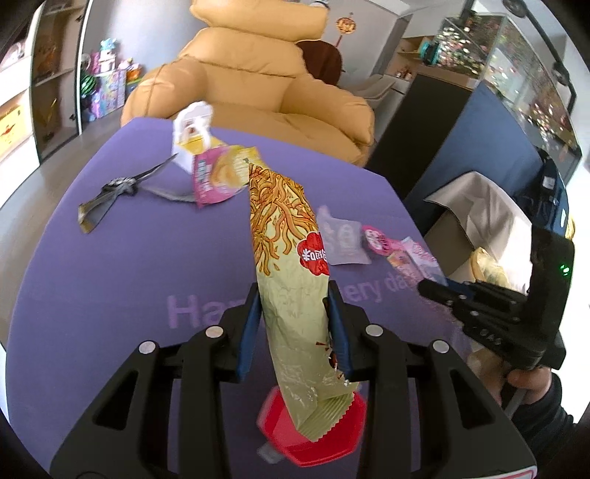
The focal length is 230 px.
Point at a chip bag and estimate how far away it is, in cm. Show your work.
Location: (290, 255)
Edge pixels: (262, 307), (327, 292)
Apparent size = sqrt((327 - 262)**2 + (307 - 292)**2) = 67 px
True size ~ 3.1 cm
Depth = focal length * true size / apparent size = 230 * 3.1 / 67 = 10.6 cm
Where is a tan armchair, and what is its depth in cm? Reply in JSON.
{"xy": [244, 65], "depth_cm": 72.2}
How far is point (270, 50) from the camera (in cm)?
73.8
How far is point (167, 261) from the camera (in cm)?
16.9
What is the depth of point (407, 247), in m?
0.282
